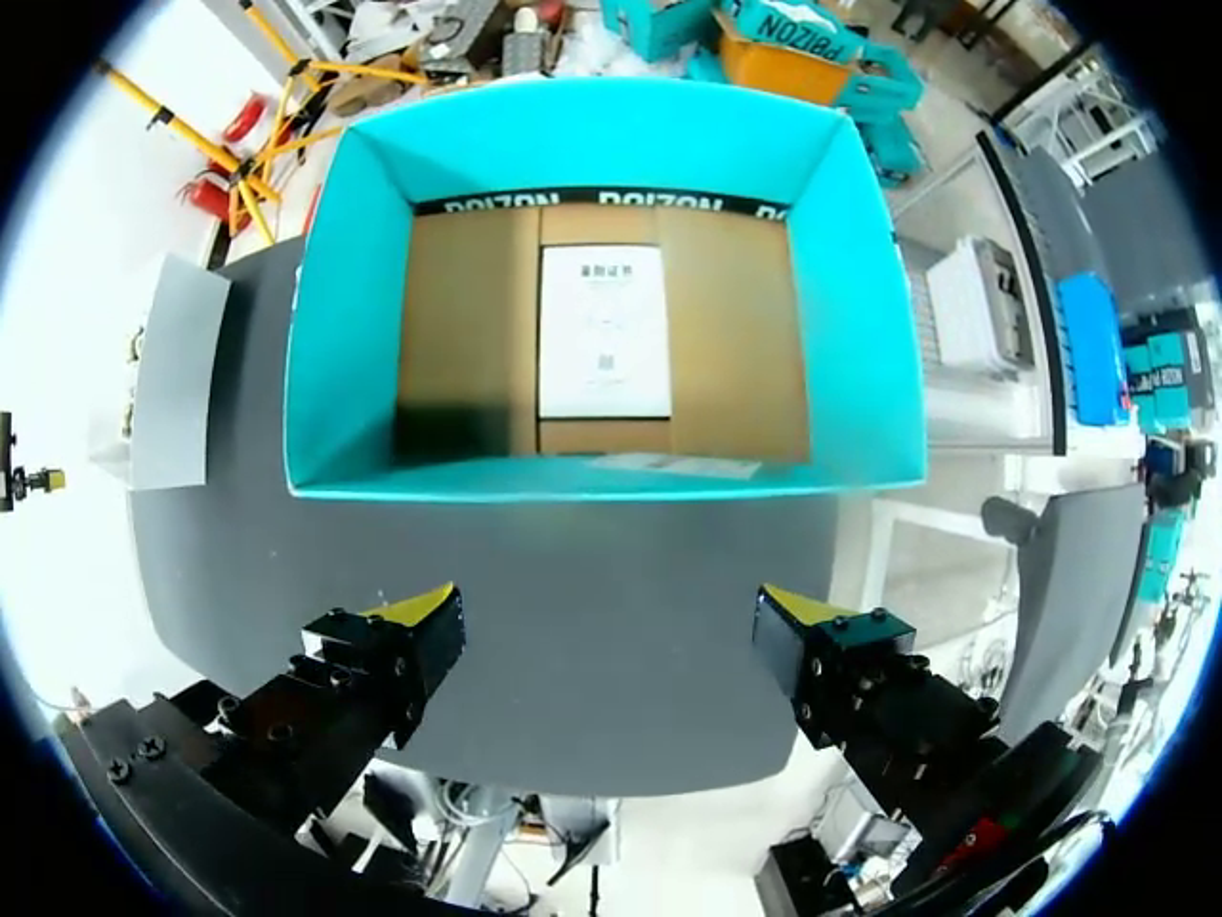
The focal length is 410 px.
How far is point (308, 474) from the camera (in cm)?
21.0
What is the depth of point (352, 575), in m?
0.35
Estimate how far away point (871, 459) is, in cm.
24.9
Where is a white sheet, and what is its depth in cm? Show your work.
Location: (606, 331)
Edge pixels: (539, 332), (667, 332)
Size in pixels = 667 - 539 = 128 px
Physical size ≈ 11.4 cm
Depth = focal length × physical size / size in pixels = 410 × 11.4 / 128 = 36.5 cm
